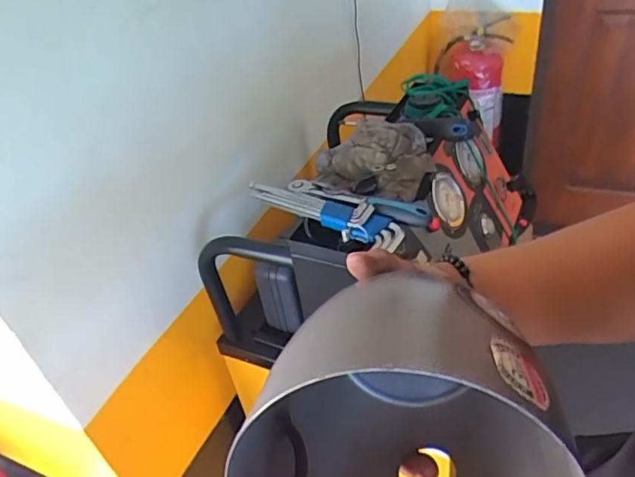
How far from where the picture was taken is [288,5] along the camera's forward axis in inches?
40.61

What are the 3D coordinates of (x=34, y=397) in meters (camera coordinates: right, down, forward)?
(-0.349, 0.196, 0.676)

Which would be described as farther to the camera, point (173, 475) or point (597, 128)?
point (597, 128)

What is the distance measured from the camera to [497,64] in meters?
1.471

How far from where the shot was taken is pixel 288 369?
279mm

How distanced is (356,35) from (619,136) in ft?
3.192

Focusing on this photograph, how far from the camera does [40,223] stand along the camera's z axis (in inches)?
22.40

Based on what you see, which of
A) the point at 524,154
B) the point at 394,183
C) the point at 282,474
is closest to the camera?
the point at 282,474

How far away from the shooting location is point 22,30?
49.6cm

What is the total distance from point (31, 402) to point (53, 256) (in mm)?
222

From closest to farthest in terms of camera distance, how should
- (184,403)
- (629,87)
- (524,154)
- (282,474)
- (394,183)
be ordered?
(282,474) → (394,183) → (184,403) → (629,87) → (524,154)

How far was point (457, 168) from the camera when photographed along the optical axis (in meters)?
0.777

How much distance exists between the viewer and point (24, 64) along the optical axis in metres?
0.555

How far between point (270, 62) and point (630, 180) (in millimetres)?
1309

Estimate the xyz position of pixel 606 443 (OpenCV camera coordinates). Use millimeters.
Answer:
(294, 208, 536)

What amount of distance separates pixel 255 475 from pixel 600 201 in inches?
74.08

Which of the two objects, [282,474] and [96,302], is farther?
[96,302]

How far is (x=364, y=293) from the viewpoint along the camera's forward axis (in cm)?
29.5

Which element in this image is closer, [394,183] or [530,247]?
[530,247]

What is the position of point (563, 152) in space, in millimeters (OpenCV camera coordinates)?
(820, -287, 1763)

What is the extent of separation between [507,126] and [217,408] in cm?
126.4

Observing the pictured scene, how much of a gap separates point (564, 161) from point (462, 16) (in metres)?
0.639

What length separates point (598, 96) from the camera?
1.658 m
